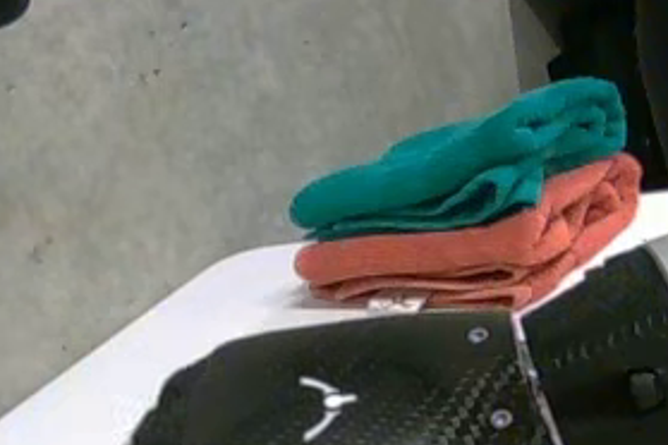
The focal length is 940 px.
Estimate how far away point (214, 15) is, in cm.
105.2
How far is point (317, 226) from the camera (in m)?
0.743
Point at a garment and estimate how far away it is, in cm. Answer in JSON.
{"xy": [511, 261], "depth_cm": 61.6}
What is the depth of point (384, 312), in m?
0.694
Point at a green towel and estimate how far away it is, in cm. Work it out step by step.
Location: (463, 173)
Edge pixels: (312, 231), (623, 113)
Size in pixels = √((623 - 312)² + (231 - 113)²) = 333 px
True size ≈ 24.4 cm
Depth = focal length · true size / size in pixels = 940 · 24.4 / 333 = 68.9 cm
